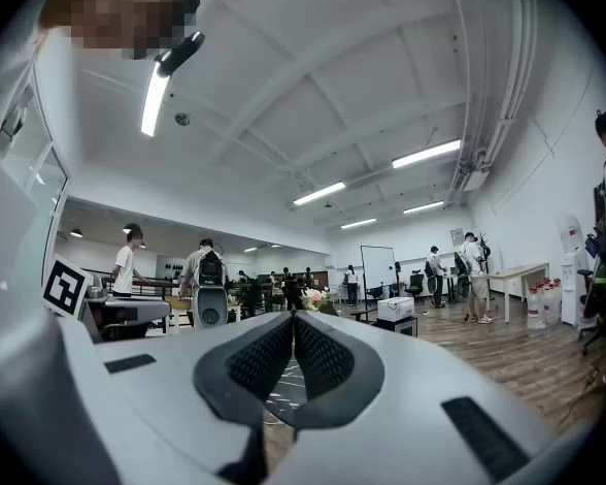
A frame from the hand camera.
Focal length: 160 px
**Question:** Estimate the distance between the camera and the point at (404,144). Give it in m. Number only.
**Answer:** 2.59

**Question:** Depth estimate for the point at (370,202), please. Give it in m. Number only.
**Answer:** 4.82

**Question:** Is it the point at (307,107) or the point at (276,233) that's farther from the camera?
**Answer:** point at (276,233)

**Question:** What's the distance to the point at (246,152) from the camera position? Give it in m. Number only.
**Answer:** 2.86

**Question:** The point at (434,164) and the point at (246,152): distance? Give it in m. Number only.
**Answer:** 4.20

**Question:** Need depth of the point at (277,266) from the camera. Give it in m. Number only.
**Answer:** 5.31

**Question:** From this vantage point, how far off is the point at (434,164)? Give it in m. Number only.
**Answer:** 2.71

